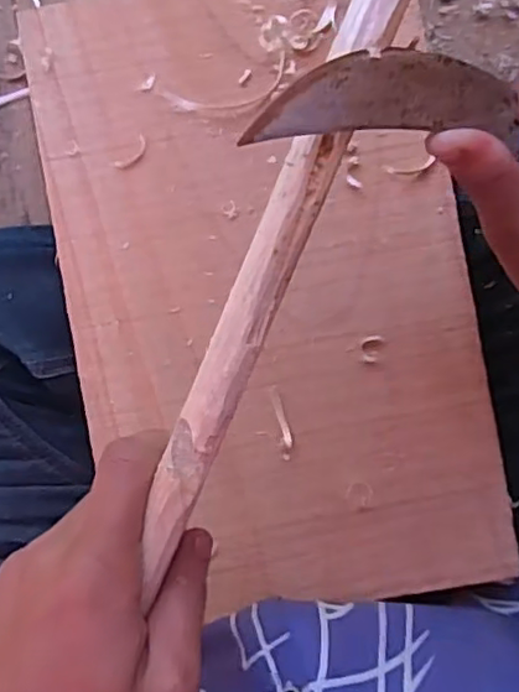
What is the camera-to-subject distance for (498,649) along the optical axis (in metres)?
0.353

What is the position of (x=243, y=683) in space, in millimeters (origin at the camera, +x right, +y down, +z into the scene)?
(-8, 153, 340)

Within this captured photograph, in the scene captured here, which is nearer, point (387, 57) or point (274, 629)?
point (387, 57)

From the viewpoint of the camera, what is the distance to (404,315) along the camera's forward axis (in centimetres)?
38.0

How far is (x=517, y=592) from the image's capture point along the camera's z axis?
1.370ft

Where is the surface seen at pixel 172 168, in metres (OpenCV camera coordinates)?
(-0.045, -0.092, 0.374)

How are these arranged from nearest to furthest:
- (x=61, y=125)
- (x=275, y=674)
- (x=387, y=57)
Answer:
1. (x=387, y=57)
2. (x=275, y=674)
3. (x=61, y=125)

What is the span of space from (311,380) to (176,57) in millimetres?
182

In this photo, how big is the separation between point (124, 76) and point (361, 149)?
0.128 m

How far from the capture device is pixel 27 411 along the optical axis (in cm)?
37.6

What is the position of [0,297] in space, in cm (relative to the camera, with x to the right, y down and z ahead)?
(-13.6, -2.5, 37.5)

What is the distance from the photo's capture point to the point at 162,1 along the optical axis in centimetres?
37.5

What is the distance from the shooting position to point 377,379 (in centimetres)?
38.2

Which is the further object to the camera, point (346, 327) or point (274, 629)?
point (346, 327)

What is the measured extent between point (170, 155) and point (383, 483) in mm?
202

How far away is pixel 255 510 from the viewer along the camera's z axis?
1.240ft

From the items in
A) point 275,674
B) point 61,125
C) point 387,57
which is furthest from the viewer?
point 61,125

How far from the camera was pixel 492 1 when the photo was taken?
1.746ft

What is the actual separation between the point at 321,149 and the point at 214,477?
0.655 feet

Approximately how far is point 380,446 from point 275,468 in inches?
2.18

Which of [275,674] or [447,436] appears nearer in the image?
[275,674]

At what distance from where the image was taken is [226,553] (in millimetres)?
376
